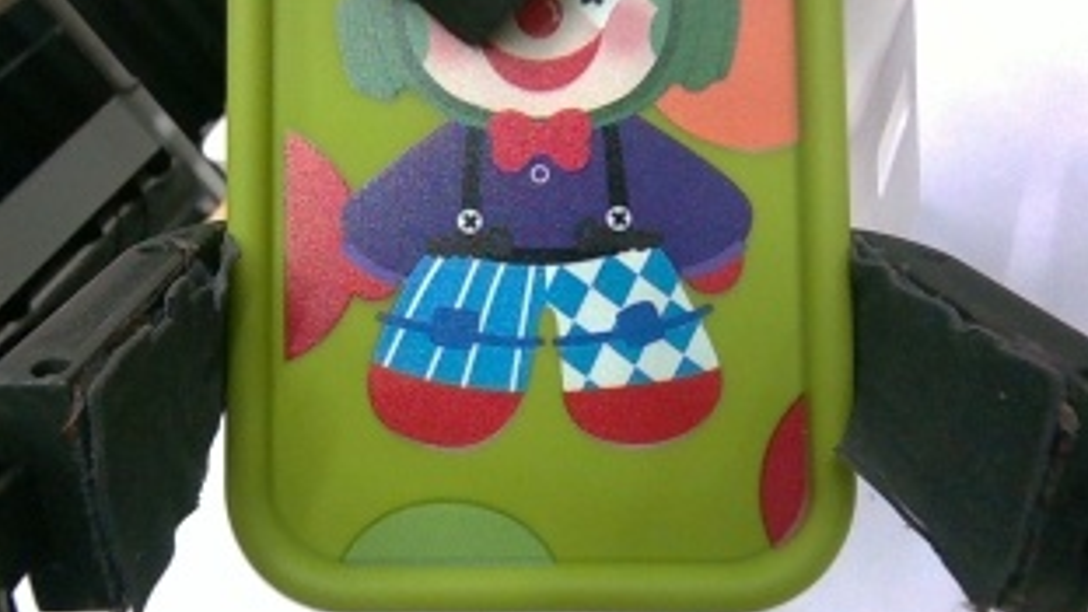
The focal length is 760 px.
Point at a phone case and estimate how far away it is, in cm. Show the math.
Location: (537, 400)
Edge pixels: (232, 218), (844, 218)
Size in pixels = 844 − 232 = 612 px
Actual size ≈ 6.9 cm
Distance = focal length × actual size / size in pixels = 760 × 6.9 / 612 = 8.6 cm
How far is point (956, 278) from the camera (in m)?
0.07
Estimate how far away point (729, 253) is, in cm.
8.6
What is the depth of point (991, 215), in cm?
25.0
